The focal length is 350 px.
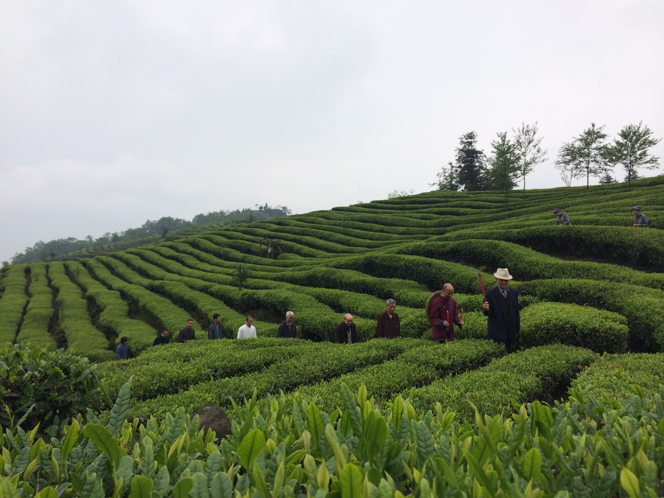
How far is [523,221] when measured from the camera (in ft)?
65.9

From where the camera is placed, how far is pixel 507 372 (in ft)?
18.0

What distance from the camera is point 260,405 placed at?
465 centimetres

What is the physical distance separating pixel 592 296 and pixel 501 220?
60.1 ft

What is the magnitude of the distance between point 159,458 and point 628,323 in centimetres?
998

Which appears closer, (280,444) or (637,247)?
(280,444)

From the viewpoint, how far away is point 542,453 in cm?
183

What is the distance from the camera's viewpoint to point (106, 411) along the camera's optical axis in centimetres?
462

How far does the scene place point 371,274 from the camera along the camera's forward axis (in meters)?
17.5

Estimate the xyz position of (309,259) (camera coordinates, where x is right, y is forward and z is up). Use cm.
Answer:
(-157, 2456, -76)

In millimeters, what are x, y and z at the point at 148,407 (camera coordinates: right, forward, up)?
(-2767, 5316, -2399)

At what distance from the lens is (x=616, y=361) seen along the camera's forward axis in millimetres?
5770

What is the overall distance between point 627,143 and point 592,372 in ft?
111

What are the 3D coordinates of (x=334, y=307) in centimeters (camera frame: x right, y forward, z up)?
(10, 1477, -244)

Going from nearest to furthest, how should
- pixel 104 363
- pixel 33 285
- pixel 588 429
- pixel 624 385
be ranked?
pixel 588 429 → pixel 624 385 → pixel 104 363 → pixel 33 285

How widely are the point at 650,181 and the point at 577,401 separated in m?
34.9

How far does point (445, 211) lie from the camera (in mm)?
33281

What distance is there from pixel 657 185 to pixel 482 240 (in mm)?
21013

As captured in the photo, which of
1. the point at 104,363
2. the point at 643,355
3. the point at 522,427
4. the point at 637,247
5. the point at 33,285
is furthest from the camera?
the point at 33,285

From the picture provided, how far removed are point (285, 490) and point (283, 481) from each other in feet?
0.54

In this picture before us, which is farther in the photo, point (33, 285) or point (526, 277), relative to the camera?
point (33, 285)

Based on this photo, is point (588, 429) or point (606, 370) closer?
point (588, 429)

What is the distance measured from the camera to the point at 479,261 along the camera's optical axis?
50.5ft
